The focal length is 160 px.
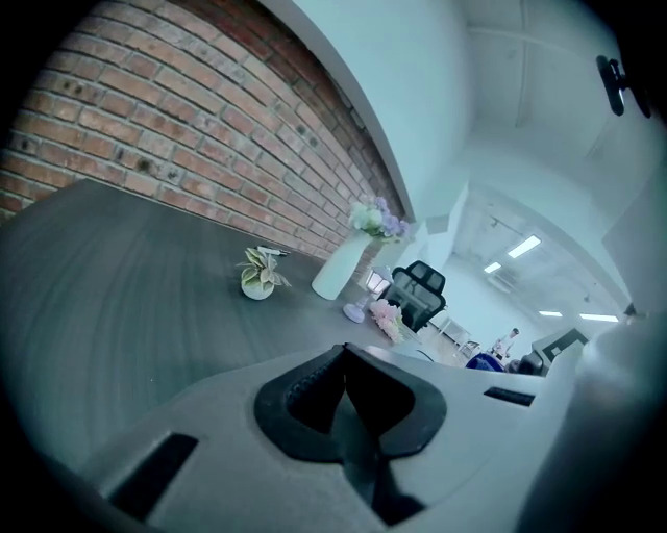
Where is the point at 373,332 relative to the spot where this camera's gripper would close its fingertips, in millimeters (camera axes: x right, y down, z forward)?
(102, 151, 358)

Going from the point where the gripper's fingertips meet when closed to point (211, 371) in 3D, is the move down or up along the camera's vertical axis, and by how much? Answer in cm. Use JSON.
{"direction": "down", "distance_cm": 6.1}

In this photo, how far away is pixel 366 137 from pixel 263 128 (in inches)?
19.85

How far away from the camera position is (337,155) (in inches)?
24.45

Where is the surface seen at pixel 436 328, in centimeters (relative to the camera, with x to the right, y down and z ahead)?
(325.7, 203.9, 459.8)

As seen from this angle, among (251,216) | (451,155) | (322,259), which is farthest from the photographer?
(451,155)

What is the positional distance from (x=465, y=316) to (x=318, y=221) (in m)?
5.74

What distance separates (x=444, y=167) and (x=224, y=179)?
1.64 metres

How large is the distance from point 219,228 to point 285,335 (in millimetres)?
430

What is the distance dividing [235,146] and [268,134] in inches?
4.63

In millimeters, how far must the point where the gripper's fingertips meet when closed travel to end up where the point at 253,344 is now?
167

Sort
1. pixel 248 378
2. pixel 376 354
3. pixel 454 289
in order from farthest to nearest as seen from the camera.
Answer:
pixel 454 289
pixel 376 354
pixel 248 378

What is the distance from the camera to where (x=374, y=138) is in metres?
0.62

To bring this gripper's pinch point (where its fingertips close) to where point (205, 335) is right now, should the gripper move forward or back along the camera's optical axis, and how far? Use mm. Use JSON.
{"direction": "forward", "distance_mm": 47}

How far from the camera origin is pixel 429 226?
1366 millimetres

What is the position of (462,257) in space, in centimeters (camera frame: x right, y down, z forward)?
(423.2, -34.5, 459.8)

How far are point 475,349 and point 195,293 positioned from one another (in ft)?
21.24

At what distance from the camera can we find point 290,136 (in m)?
0.46

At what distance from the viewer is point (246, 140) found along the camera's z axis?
1.238ft

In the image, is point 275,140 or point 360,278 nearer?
point 275,140

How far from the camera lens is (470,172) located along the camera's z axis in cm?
108.9

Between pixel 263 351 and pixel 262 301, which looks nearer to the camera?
pixel 263 351

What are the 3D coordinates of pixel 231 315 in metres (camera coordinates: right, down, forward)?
(-0.167, 0.076, 0.214)

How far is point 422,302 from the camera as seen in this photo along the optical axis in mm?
1186

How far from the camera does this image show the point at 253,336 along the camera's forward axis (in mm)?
209

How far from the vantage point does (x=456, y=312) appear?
436.8cm

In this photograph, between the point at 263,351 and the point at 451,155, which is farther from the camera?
the point at 451,155
